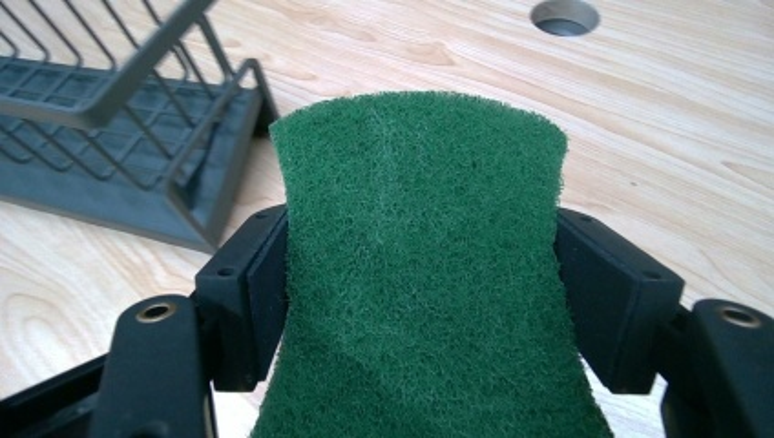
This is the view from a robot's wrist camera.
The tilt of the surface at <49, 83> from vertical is 84 degrees.
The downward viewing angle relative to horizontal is 59 degrees.
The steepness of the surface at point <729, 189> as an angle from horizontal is 0 degrees.
